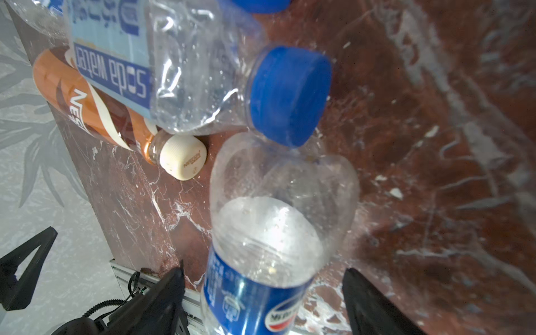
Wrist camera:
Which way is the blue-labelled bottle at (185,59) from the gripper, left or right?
Left.
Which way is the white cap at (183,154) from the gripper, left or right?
Left.
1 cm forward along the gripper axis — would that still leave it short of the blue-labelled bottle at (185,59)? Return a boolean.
True
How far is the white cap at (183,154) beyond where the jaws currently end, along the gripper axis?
6.6 cm.
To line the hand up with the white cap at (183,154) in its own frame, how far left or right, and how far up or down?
5.5 cm left / 3.5 cm up.
